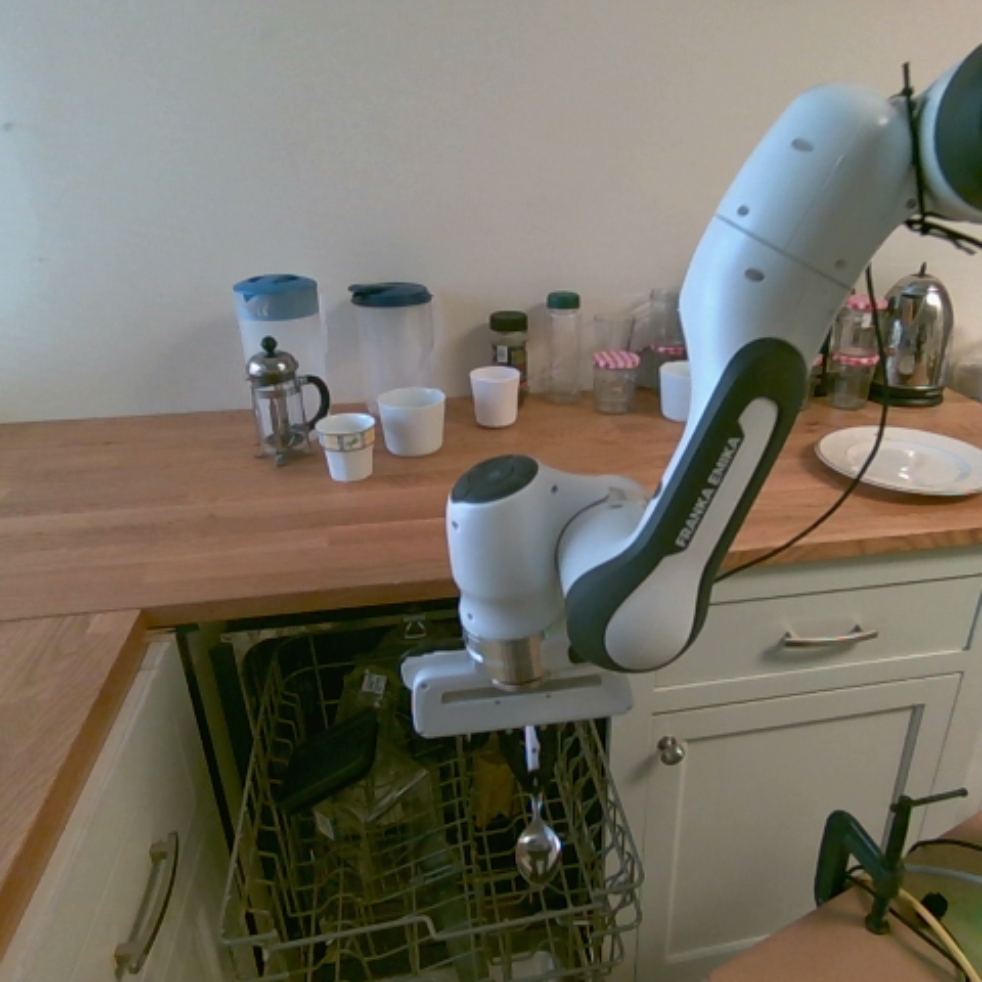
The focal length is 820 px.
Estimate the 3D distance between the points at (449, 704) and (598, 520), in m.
0.229
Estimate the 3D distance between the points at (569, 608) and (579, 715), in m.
0.194
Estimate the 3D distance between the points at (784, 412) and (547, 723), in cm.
37.2
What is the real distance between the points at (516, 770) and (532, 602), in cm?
21.5
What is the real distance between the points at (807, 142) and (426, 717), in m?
0.541
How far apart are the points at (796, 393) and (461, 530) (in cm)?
26.1
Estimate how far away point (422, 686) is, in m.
0.709
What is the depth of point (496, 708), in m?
0.727
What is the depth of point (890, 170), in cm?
51.1
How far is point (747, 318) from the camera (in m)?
0.536
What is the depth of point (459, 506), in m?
0.622
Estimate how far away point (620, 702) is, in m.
0.732
